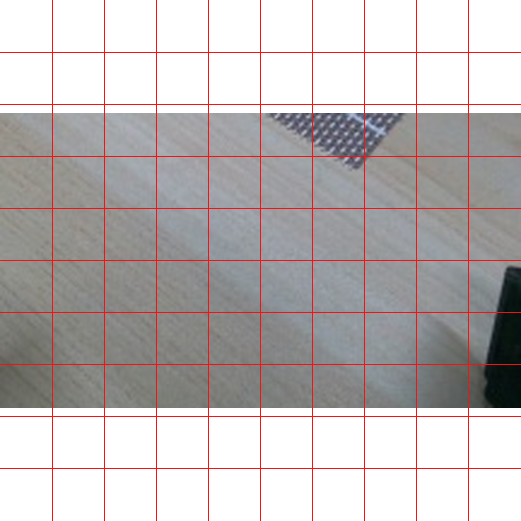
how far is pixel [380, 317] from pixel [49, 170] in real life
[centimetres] 10.1 centimeters.
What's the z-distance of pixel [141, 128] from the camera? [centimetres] 15.6 centimeters.
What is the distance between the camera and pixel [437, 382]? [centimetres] 13.4 centimeters.
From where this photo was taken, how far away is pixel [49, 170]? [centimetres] 14.6 centimeters.
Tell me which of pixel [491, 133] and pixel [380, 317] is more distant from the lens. Pixel [491, 133].
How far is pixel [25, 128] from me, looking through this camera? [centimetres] 15.1 centimeters.
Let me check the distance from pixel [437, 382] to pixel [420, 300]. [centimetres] 2.1 centimeters.
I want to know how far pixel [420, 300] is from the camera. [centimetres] 14.3 centimeters.
